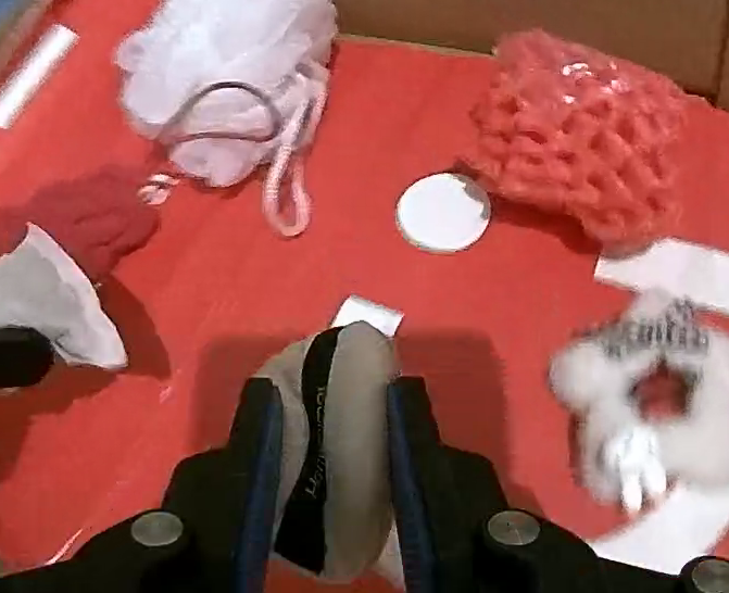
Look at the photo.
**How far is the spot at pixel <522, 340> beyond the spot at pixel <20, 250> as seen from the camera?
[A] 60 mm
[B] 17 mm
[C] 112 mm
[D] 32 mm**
D

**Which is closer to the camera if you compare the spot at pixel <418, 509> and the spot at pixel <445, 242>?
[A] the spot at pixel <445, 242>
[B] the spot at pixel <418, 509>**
B

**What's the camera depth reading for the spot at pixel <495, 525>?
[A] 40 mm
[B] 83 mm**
B

